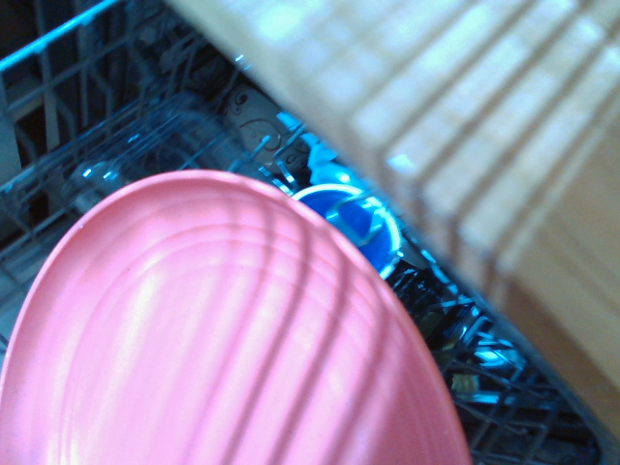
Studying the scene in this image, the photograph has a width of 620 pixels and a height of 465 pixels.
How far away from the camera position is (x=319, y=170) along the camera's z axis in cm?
47.1

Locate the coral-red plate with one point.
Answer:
(223,339)

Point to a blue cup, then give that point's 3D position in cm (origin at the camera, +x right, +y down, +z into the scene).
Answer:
(351, 214), at (2.9, -1.4, 41.1)
